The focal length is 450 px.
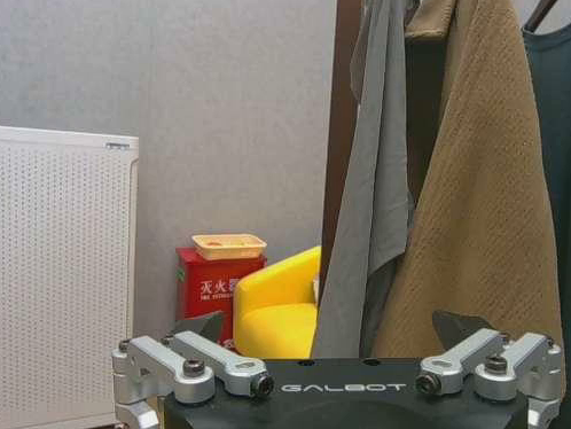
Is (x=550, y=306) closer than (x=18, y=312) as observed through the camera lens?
Yes

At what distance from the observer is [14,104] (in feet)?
5.615

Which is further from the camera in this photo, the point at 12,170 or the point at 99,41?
the point at 99,41

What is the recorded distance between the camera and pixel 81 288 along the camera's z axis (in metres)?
1.556

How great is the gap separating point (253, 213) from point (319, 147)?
467 millimetres

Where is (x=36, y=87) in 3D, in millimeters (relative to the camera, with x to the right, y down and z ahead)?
(-936, -477, 1732)

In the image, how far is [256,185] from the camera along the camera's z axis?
2.158 metres

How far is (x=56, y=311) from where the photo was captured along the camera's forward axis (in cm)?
153.3

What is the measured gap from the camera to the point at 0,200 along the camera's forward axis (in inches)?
55.66

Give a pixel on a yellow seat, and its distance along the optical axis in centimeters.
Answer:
(279, 314), 186.9 centimeters

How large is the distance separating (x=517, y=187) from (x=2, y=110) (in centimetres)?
185.1

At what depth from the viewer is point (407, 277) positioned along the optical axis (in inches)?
16.15

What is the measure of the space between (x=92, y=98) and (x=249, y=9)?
77.9 cm

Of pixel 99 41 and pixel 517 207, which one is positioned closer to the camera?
pixel 517 207

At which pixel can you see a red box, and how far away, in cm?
[206, 285], 194.7 cm

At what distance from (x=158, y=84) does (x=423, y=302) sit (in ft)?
5.753

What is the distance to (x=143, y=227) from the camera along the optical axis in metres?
1.973

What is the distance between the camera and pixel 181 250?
79.97 inches

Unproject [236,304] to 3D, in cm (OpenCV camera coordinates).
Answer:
(-20.8, 39.0, 196.8)
